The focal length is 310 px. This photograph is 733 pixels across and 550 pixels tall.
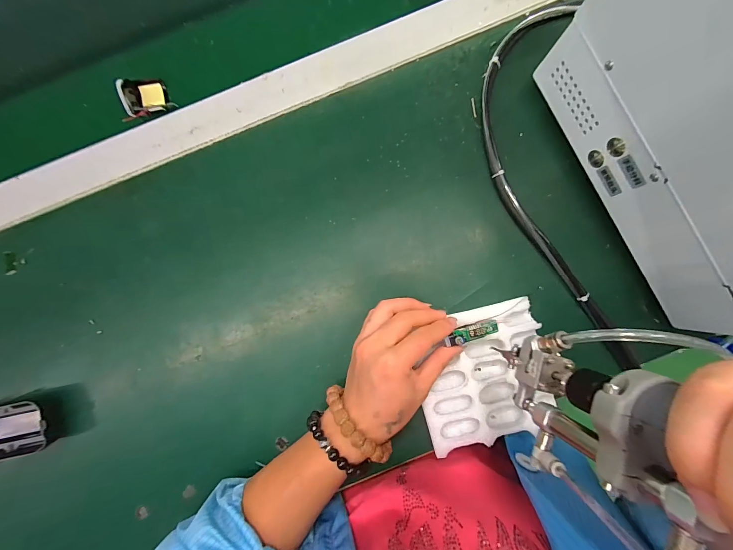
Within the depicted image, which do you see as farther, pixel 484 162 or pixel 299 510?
pixel 484 162

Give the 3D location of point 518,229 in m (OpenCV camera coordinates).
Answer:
(0.164, -0.049, 0.333)

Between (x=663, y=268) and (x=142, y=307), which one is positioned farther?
(x=142, y=307)

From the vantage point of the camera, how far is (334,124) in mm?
340

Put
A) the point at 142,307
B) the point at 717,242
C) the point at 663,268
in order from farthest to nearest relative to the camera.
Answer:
1. the point at 142,307
2. the point at 663,268
3. the point at 717,242

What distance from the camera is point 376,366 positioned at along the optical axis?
0.250 metres

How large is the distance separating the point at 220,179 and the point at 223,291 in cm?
12.3

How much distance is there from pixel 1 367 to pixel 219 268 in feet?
0.849

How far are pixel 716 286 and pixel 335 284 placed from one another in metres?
0.330

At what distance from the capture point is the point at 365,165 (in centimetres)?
33.9

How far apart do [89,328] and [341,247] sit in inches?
11.33

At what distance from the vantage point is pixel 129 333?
1.109ft

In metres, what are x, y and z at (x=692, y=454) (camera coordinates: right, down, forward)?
(0.107, 0.059, 0.102)

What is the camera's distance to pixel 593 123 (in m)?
0.287

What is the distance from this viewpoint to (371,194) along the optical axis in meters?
0.337

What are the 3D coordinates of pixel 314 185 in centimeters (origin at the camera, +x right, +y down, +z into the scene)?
(-5.7, -9.7, 33.5)

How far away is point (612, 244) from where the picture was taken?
0.325 metres

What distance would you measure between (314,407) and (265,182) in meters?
0.244

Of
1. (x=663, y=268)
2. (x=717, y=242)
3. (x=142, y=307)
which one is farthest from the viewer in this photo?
(x=142, y=307)

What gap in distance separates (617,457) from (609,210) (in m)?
0.272

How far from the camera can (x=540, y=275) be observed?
33.1 centimetres

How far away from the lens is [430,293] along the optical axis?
0.333 m
